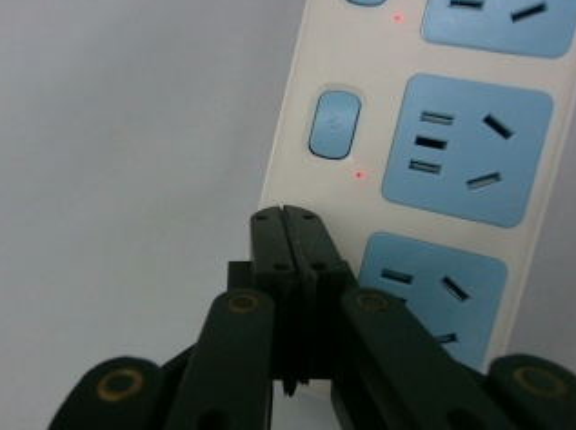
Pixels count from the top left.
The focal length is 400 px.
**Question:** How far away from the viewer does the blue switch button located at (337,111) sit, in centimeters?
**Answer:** 10.7 cm.

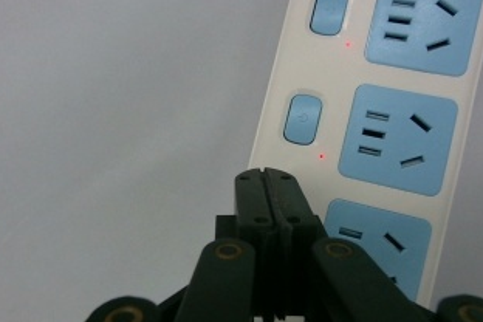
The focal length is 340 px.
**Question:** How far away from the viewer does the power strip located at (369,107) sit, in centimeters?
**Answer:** 11.9 cm.

